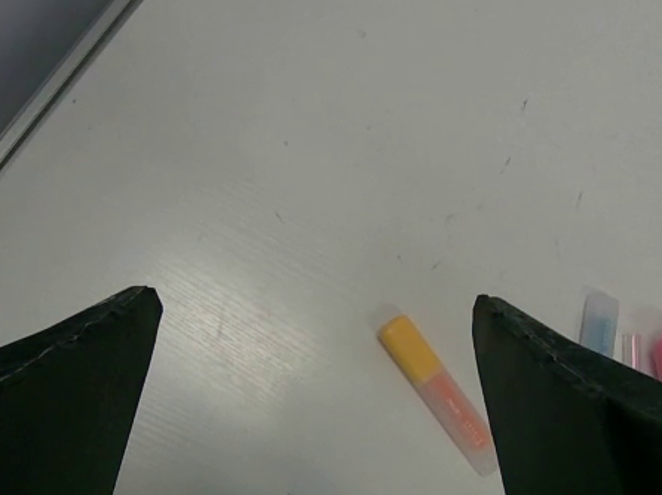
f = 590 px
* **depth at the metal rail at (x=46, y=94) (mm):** 416
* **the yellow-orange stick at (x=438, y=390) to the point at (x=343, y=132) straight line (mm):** 194
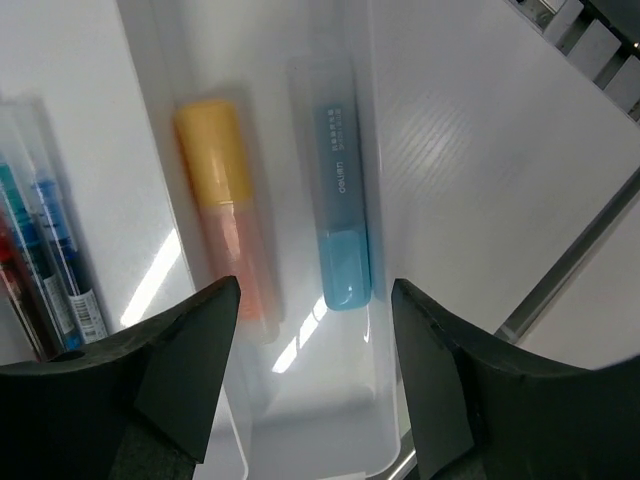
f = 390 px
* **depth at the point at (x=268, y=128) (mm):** 173
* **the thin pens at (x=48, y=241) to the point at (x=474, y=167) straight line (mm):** 200
